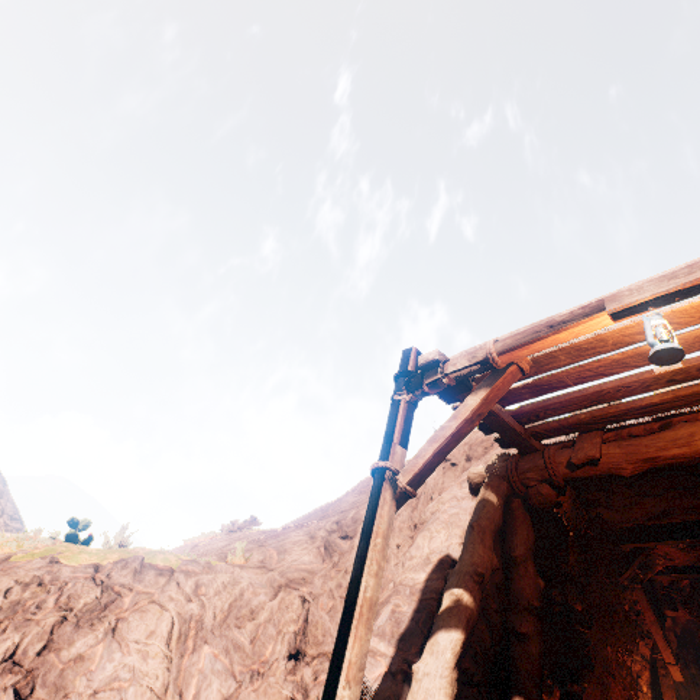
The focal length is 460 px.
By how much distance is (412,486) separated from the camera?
4.78 metres

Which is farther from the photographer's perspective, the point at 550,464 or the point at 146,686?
the point at 550,464

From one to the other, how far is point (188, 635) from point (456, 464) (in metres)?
5.36

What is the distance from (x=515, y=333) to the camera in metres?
4.79

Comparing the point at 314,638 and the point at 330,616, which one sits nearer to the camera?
the point at 314,638

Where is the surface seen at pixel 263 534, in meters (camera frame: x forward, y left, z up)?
(9.98, 1.81, -3.98)

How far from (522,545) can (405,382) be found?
2.78 meters

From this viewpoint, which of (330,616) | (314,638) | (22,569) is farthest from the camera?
(330,616)

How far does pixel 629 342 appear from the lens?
4527 millimetres

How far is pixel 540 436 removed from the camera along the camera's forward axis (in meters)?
6.10

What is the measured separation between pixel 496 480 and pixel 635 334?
2815mm

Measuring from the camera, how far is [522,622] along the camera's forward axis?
17.8 ft

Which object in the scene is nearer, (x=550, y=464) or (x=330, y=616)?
(x=550, y=464)

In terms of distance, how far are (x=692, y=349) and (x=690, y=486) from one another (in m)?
2.64

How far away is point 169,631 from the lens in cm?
515

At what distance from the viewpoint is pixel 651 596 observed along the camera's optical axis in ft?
26.9

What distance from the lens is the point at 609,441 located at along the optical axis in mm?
5791

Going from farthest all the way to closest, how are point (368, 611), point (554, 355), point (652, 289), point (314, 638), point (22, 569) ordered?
point (314, 638) → point (22, 569) → point (554, 355) → point (368, 611) → point (652, 289)

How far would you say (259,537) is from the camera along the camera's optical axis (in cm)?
943

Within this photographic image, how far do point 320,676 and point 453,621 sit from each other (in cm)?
191

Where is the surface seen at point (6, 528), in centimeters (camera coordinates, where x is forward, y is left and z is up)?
(6247, 4479, -2357)

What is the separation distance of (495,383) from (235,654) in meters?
4.23

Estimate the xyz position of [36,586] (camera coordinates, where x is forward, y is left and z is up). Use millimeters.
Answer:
(5017, 3291, -2512)
